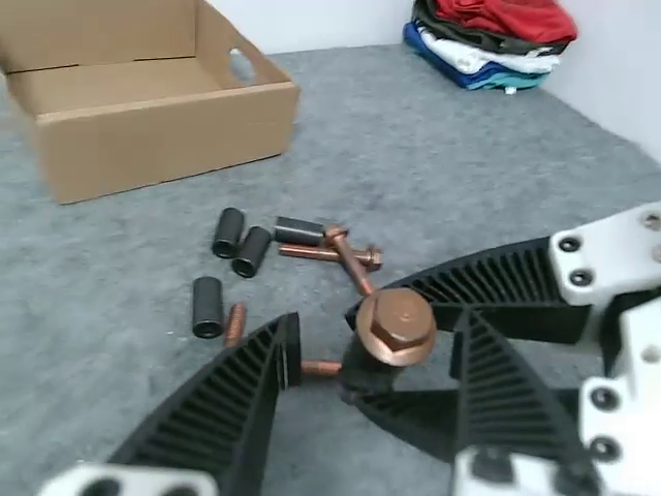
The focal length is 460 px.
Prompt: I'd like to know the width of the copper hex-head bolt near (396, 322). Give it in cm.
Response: 2.0 centimeters

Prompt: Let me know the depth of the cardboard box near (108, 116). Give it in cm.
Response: 28.5 centimeters

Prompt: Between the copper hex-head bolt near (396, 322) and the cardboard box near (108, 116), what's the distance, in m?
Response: 0.247 meters

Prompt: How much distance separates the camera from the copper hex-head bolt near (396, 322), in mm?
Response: 116 millimeters

